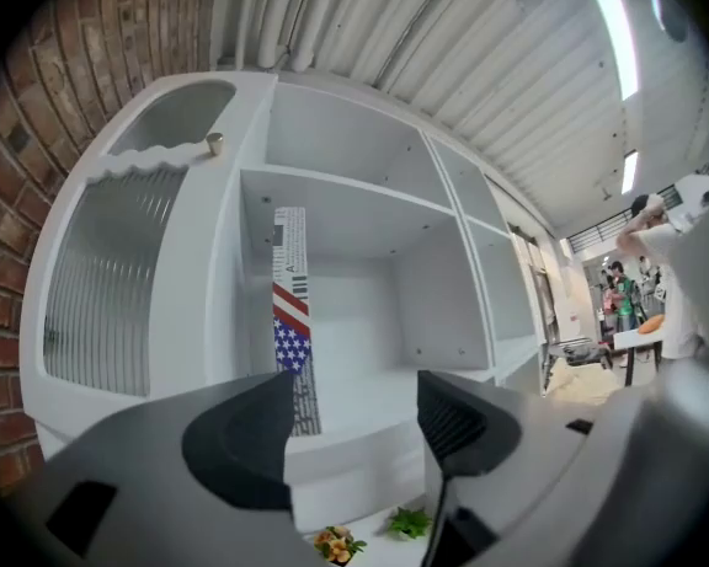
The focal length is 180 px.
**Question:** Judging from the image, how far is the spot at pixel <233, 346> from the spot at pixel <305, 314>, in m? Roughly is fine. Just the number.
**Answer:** 0.12

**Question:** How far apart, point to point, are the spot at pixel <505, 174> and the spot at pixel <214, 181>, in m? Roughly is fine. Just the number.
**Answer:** 2.79

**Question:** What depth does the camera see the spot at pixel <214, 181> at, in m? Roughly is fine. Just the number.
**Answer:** 0.16

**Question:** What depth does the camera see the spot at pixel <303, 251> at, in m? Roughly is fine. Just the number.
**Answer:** 0.20

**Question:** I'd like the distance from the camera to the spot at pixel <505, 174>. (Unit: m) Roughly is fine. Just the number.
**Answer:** 1.69

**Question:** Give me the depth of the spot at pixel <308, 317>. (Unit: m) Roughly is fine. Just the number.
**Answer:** 0.18

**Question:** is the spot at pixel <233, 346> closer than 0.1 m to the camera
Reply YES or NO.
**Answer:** NO

